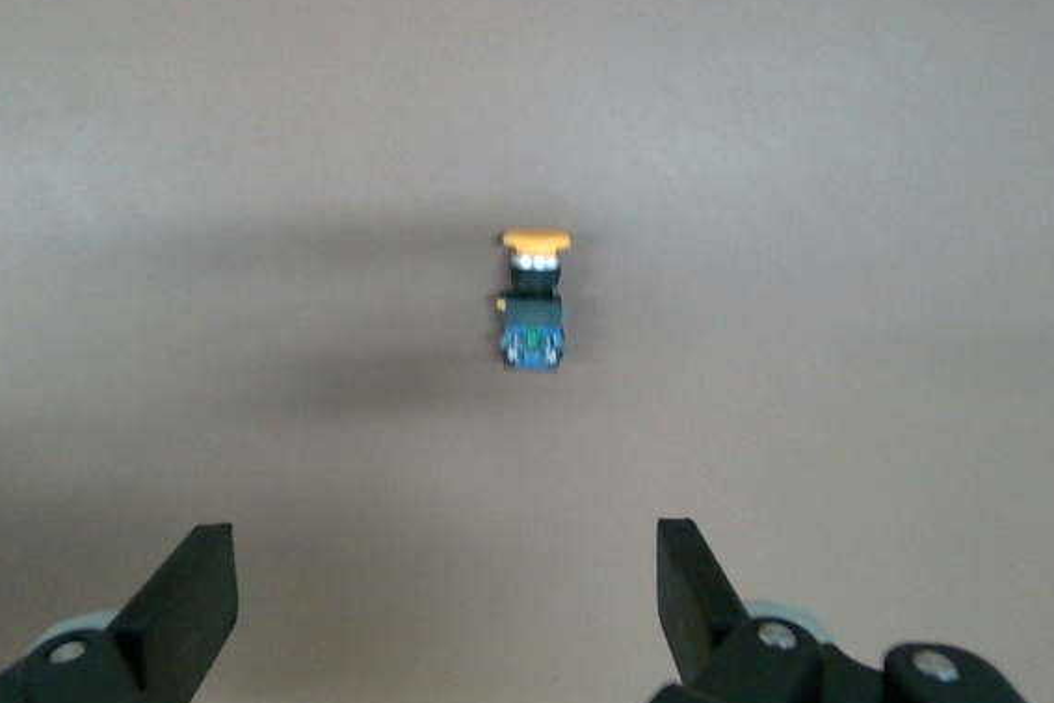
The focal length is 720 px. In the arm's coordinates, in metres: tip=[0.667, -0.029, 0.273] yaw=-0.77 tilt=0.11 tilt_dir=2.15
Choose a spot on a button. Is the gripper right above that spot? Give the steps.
Button: at (532, 302)
Spot straight below the gripper: (515, 337)
Error right in the image ~ 0.009 m
Error up in the image ~ 0.019 m
Image right, in the arm's axes = (cos(yaw), sin(yaw)) = (cos(-0.77), sin(-0.77)) = (0.718, -0.696)
Image up, in the arm's axes = (-sin(yaw), cos(yaw)) = (0.696, 0.718)
Move = error right * image right + error up * image up = 0.009 * (0.718, -0.696) + 0.019 * (0.696, 0.718) = (0.020, 0.007) m
New position = tip + move = (0.667, -0.029) + (0.020, 0.007) = (0.687, -0.022) m
Length of the move = sqrt(0.020**2 + 0.007**2) = 0.021 m
Lined up (within 0.02 m)? 0.021 >= 0.02, so no
